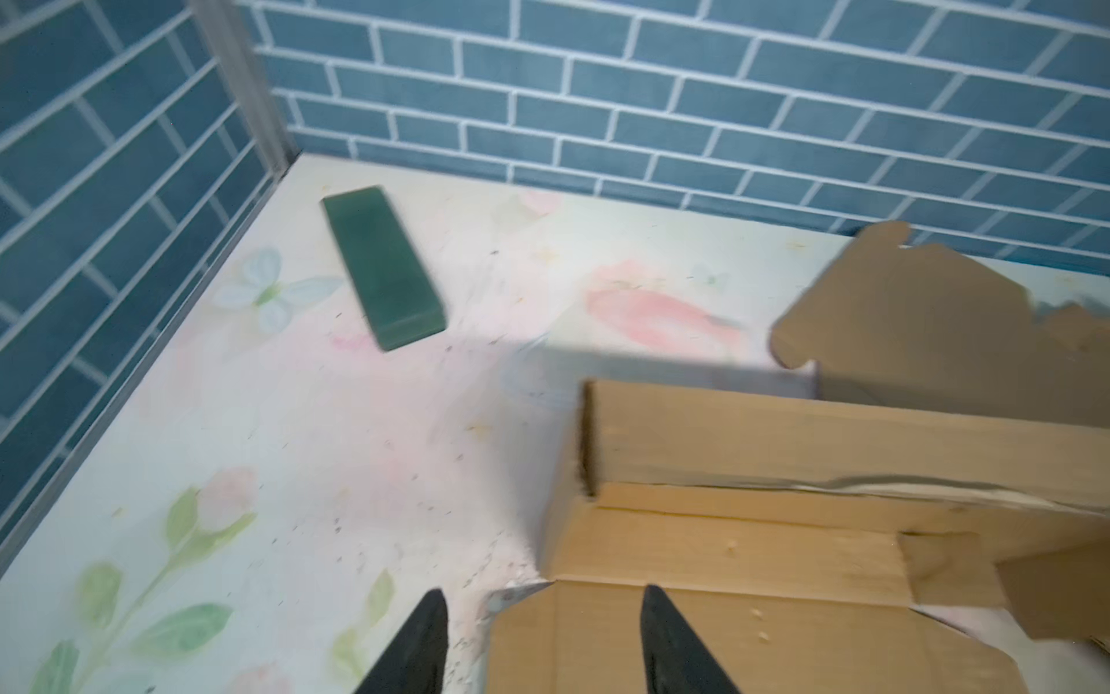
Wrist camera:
From this photo, how wide is the green block at pixel column 399, row 299 (centimeters)?

6.5 cm

How far does the green block at pixel column 399, row 299 lie from the point of view of this shot (centimeters)?

36.7 cm

Distance of the green block at pixel column 399, row 299 relative to the cardboard at pixel column 915, row 328 (centimeters)?

56.9 cm

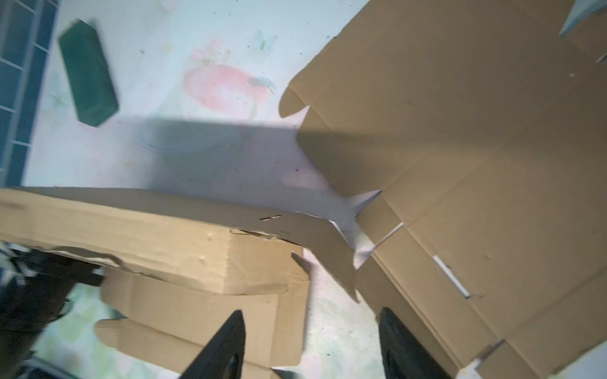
How far does the cardboard at pixel column 456, row 116 lie from the point of view of this shot (centimeters)?

27.7 cm

Distance of the cardboard at pixel column 456, row 116 relative to the dark green block at pixel column 93, row 95 (centimeters)?

60.7 cm

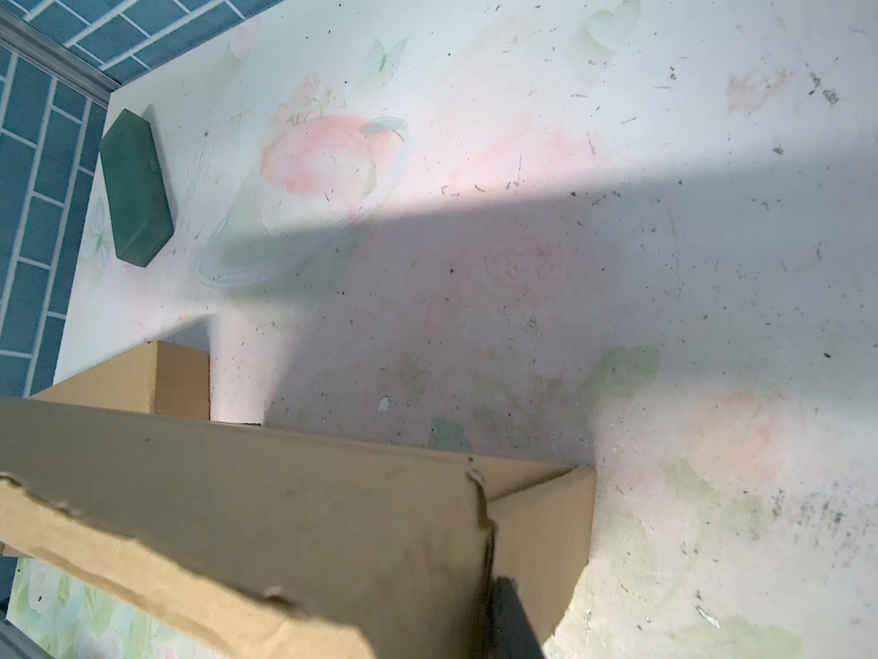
How far does the green block at pixel column 140, row 222 lie from the point of view of this shot (centimeters)?

45.3 cm

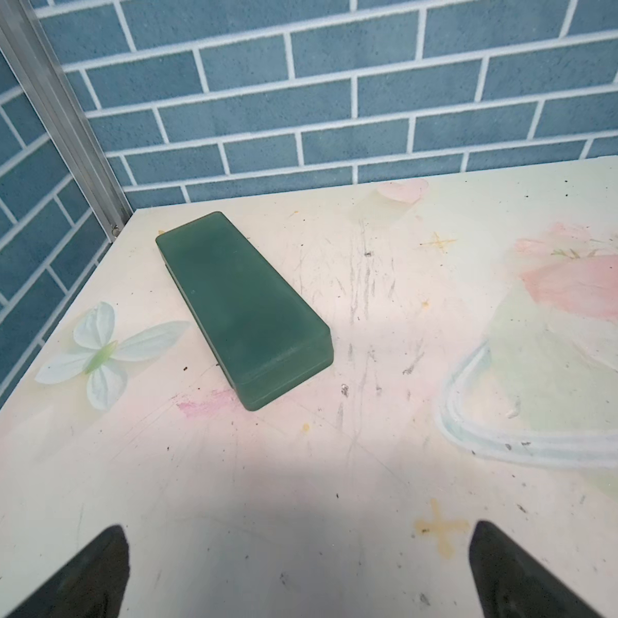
How far does the green case at pixel column 265, row 333 lie from the point of view of this shot (centimeters)?

22.4 cm

